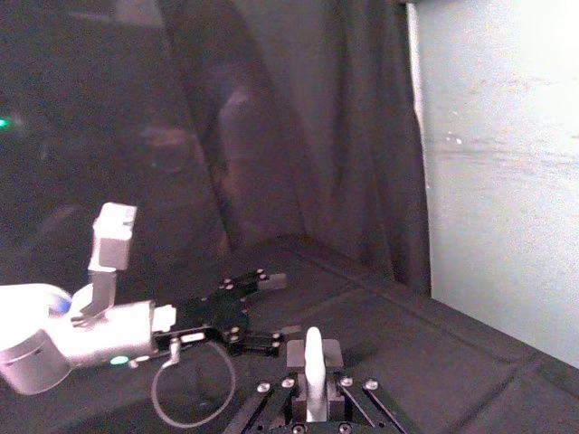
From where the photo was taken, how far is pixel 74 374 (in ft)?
1.70

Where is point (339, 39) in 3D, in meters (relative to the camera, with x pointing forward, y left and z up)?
(0.773, -0.110, 0.389)

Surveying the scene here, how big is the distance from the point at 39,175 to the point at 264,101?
479 mm

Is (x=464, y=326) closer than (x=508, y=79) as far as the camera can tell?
Yes

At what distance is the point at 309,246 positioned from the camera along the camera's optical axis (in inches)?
32.15

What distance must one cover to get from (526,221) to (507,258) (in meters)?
0.10

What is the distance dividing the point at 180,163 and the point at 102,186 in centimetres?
16.3

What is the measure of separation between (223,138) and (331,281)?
397 mm

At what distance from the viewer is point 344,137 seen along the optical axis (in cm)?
84.1

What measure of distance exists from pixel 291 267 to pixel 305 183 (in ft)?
0.78

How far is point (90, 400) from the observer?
46.0 cm

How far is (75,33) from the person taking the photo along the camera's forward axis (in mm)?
638

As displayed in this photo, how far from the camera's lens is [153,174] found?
2.486 ft

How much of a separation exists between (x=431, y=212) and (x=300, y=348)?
32.32 inches

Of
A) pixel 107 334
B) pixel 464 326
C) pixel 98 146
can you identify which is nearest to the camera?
pixel 107 334

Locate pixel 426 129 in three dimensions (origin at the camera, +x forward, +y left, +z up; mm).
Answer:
(829, -321, 205)

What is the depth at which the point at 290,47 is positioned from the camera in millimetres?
771

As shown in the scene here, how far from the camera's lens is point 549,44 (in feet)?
1.87

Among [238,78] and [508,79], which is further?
[238,78]

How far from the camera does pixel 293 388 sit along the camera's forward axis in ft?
0.42

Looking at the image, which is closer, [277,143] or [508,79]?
[508,79]

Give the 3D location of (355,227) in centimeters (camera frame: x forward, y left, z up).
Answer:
(91.5, -17.1, -2.6)

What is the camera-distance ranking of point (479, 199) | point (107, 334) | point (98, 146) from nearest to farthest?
1. point (107, 334)
2. point (98, 146)
3. point (479, 199)
